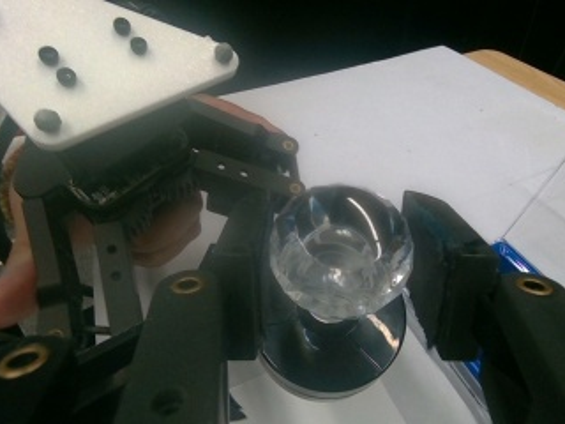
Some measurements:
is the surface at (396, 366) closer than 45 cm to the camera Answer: Yep
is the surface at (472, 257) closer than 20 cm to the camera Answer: Yep
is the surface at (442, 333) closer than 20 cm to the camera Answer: Yep
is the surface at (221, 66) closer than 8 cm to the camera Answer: Nope
